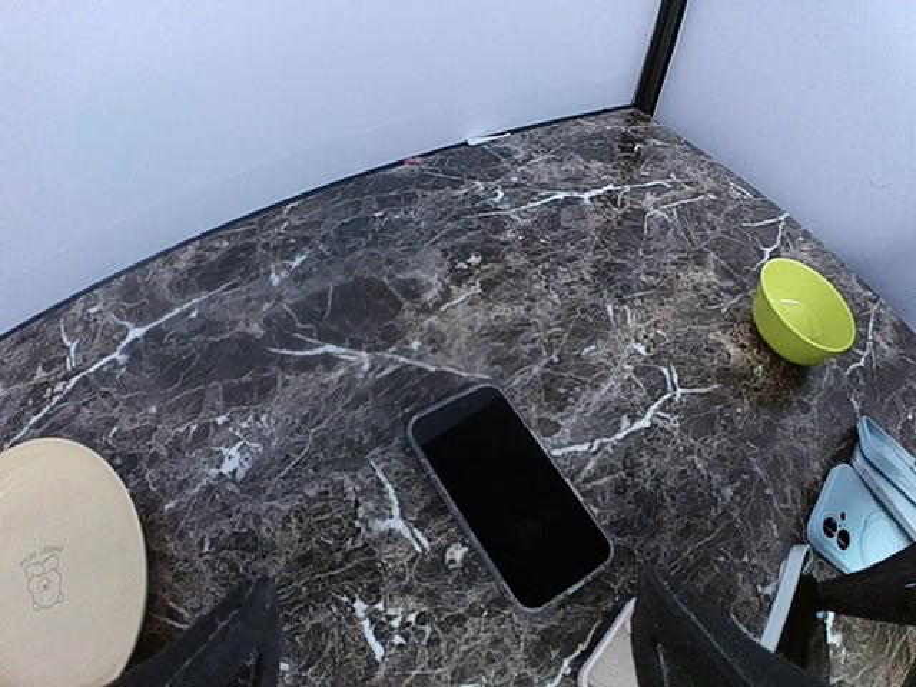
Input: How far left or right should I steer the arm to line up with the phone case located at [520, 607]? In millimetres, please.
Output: Should be 40 mm to the right.
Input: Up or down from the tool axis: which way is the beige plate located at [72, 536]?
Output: Shift down.
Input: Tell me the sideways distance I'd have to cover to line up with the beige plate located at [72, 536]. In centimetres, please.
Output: 26.1 cm to the left, approximately.
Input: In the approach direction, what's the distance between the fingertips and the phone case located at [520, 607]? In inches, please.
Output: Approx. 4.3 in.
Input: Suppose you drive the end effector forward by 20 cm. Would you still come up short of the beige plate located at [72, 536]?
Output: no
